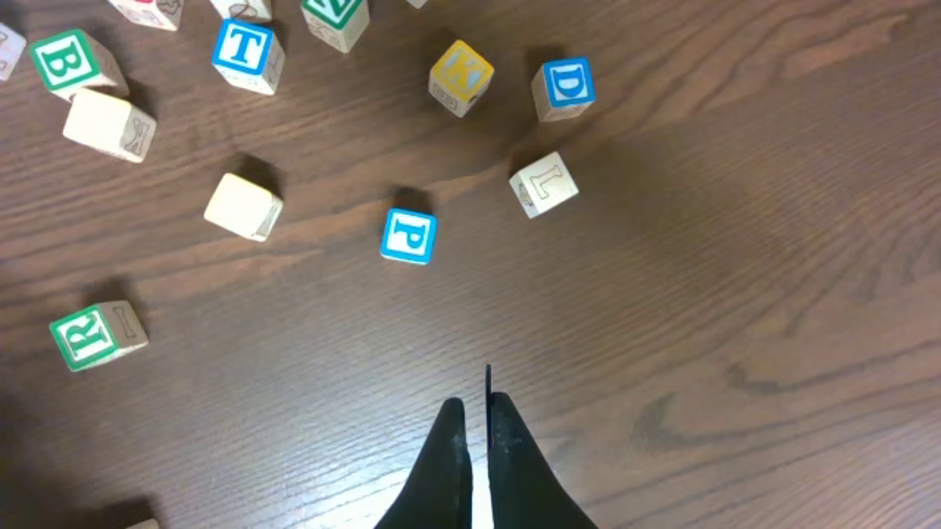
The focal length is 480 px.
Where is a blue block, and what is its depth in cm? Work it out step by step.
Position in the image: (409, 227)
Opposite edges: (385, 232), (434, 241)
Size in the image = sqrt((434 - 385)^2 + (241 - 232)^2) = 50 px
Physical size ≈ 3.0 cm
Distance from the camera = focal length * physical size / size in the image = 480 * 3.0 / 50 = 28.8 cm
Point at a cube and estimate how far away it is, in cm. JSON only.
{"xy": [77, 65], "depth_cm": 27.3}
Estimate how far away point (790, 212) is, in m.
0.362
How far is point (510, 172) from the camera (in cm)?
33.6
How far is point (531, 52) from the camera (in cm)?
34.3
